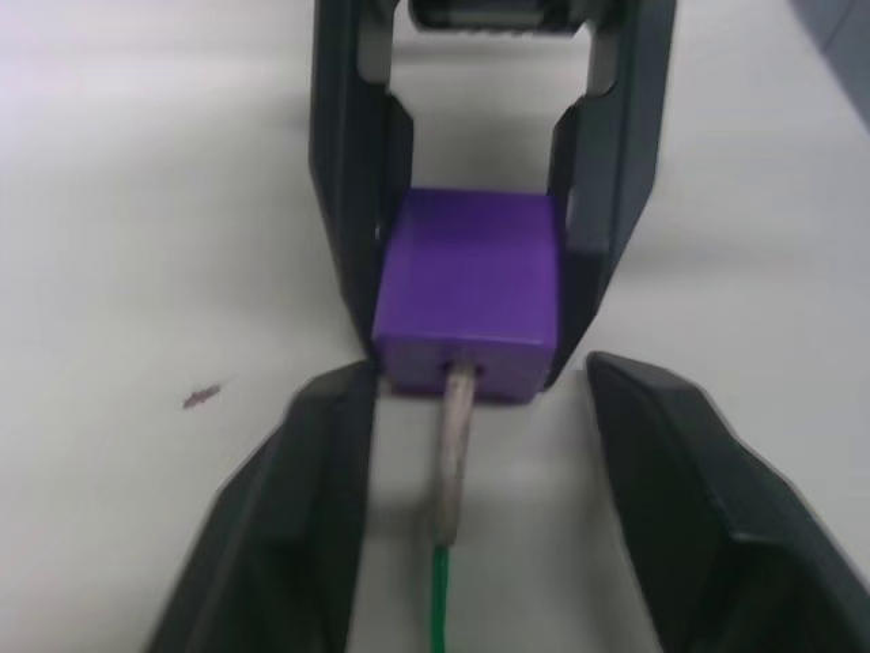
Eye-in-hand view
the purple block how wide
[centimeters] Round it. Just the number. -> 3
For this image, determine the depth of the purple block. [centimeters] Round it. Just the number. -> 9
